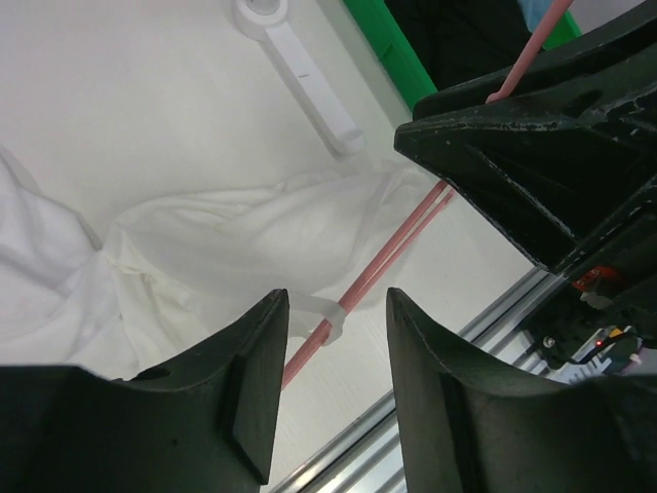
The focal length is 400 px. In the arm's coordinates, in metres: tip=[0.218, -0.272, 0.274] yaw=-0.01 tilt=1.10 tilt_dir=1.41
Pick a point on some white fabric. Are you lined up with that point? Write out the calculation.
White fabric: at (183, 264)
Going straight down, the gripper lands at: (264, 318)
Offset right in the image: about -0.079 m
Offset up in the image: about 0.050 m
Image right, in the arm's axes = (cos(yaw), sin(yaw)) = (cos(-0.01), sin(-0.01)) = (1.000, -0.010)
Image up, in the arm's axes = (-sin(yaw), cos(yaw)) = (0.010, 1.000)
Move = offset right * image right + offset up * image up = -0.079 * (1.000, -0.010) + 0.050 * (0.010, 1.000) = (-0.079, 0.051) m
Target = tip + move = (0.218, -0.272) + (-0.079, 0.051) = (0.139, -0.221) m
Length of the move = sqrt((-0.079)^2 + 0.051^2) = 0.094 m
Lined up (within 0.02 m)? 0.094 >= 0.02, so no
